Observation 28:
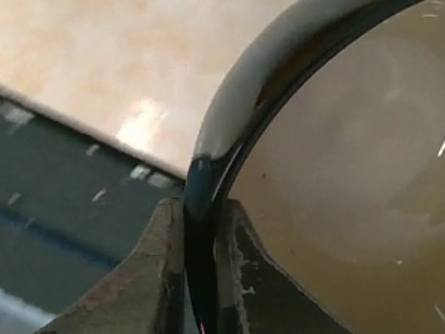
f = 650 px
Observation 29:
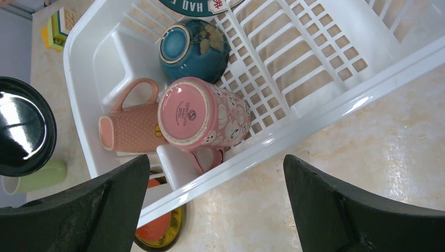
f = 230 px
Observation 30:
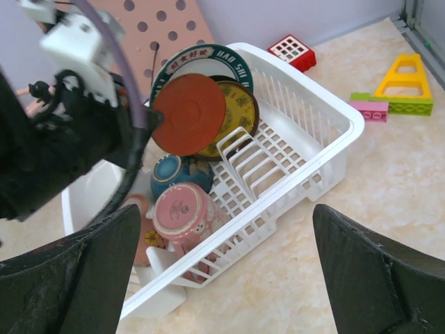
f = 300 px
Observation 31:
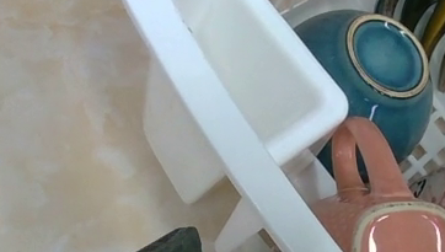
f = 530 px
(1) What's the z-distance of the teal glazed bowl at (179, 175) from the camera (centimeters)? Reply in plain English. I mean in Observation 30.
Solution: That's 52.5 centimetres.
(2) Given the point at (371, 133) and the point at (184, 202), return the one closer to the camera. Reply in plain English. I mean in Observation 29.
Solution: Going with the point at (184, 202).
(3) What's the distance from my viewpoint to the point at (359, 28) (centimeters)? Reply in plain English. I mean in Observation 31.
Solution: It's roughly 32.6 centimetres from the lens.
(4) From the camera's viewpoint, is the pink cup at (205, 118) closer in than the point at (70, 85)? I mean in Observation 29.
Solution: Yes
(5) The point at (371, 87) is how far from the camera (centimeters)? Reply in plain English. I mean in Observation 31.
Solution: 31.1 centimetres from the camera.
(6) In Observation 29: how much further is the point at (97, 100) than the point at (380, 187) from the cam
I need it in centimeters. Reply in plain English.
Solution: The point at (97, 100) sits 8.0 centimetres further back.
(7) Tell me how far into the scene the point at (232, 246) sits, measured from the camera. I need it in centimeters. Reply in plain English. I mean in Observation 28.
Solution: 11.0 centimetres.
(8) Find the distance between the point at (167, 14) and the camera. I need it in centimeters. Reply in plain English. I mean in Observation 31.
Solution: 20.4 centimetres, roughly.
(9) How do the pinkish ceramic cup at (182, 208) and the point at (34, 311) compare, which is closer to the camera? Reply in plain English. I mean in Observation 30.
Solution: Pretty sure it's the point at (34, 311).
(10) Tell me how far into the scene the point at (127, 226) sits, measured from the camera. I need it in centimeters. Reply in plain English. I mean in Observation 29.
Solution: 11.2 centimetres from the camera.
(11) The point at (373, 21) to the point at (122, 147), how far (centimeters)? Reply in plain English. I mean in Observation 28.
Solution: Just about 17.5 centimetres.
